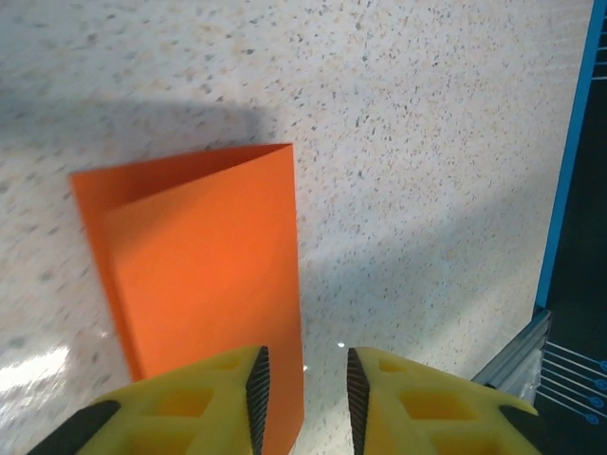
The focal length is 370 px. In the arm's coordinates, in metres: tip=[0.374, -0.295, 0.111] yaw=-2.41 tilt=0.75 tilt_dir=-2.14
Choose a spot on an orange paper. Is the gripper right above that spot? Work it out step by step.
Orange paper: pixel (193, 231)
Where the gripper would land: (190, 276)
Offset right in the image ≈ 0.003 m
Offset up in the image ≈ 0.018 m
Image right, in the arm's axes = (cos(yaw), sin(yaw)) = (cos(-2.41), sin(-2.41)) = (-0.744, -0.668)
Image up, in the arm's axes = (-sin(yaw), cos(yaw)) = (0.668, -0.744)
Move = offset right × image right + offset up × image up = 0.003 × (-0.744, -0.668) + 0.018 × (0.668, -0.744) = (0.010, -0.015) m
Target = tip + move = (0.374, -0.295) + (0.010, -0.015) = (0.384, -0.310) m
Distance to move = √(0.010² + (-0.015)²) = 0.018 m
Lined up (within 0.02 m)? 0.018 < 0.02, so yes
